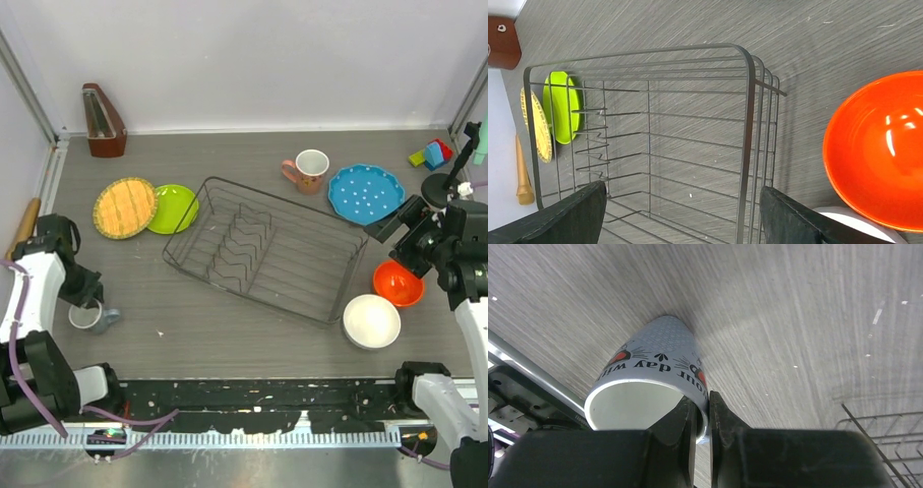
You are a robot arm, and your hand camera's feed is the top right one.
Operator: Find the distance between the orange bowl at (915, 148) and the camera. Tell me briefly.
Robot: That's 22.2 centimetres.
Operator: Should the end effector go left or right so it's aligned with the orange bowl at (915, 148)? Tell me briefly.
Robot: I'd say right.
